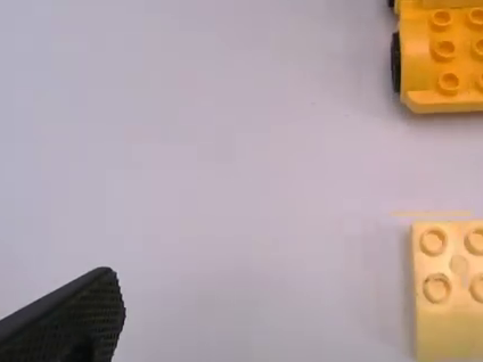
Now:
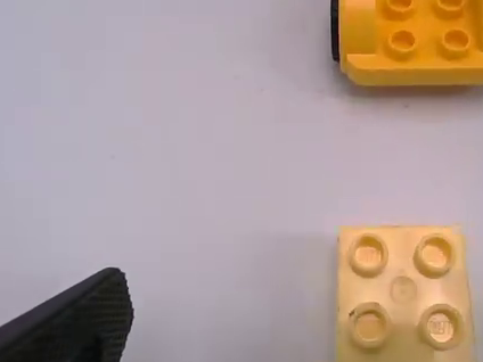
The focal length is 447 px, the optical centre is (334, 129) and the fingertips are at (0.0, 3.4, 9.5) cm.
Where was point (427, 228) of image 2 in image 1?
[473, 222]
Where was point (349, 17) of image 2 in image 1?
[409, 63]
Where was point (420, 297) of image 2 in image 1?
[470, 269]
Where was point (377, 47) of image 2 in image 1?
[431, 85]
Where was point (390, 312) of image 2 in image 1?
[451, 279]
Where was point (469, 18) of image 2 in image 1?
out of view
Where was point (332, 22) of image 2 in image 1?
[392, 62]
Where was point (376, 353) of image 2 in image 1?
[443, 306]
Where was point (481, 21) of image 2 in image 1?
out of view
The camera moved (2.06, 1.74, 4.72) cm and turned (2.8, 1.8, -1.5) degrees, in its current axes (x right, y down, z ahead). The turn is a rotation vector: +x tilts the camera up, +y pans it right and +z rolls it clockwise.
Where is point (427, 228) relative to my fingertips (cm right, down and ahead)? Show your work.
In image 1: (473, 222)
Lens distortion: small
Corrected for the turn = (473, 222) rotated by (-2.8, -1.8, 1.5) degrees = (456, 248)
Parallax in x = 456 - 427 = 29 px
Pixels from centre = 456 - 334 = 122 px
Depth = (focal length × move right - pixels from centre × move ahead) / parallax = (447 × 2.06 - 122 × 4.72) / 29 = (920.82 - 575.84) / 29 = 344.98 / 29 = 11.9 cm
Right of the camera = (x - centre x) × depth / focal length = (427 - 334) × 11.9 / 447 = 2.5 cm
Down from the camera = (y - centre y) × depth / focal length = (228 - 129) × 11.9 / 447 = 2.6 cm
From the fingertips = (right, down, depth) - fingertips = (2.5, 2.6, 11.9) - (0.0, 3.4, 9.5) = (2.5, -0.8, 2.4) cm
Between the fingers? no
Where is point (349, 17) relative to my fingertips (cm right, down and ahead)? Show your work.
In image 1: (409, 63)
Lens distortion: small
Corrected for the turn = (409, 63) rotated by (-2.8, -1.8, 1.5) degrees = (396, 87)
Parallax in y = 87 - 17 = 70 px
Pixels from centre = 87 - 129 = -42 px
Depth = (focal length × move down - pixels from centre × move ahead) / parallax = (447 × 1.74 - (-42) × 4.72) / 70 = (777.78 - (-198.24)) / 70 = 976.02 / 70 = 13.9 cm
Right of the camera = (x - centre x) × depth / focal length = (349 - 334) × 13.9 / 447 = 0.5 cm
Down from the camera = (y - centre y) × depth / focal length = (17 - 129) × 13.9 / 447 = -3.5 cm
From the fingertips = (right, down, depth) - fingertips = (0.5, -3.5, 13.9) - (0.0, 3.4, 9.5) = (0.5, -6.9, 4.4) cm
Between the fingers? no
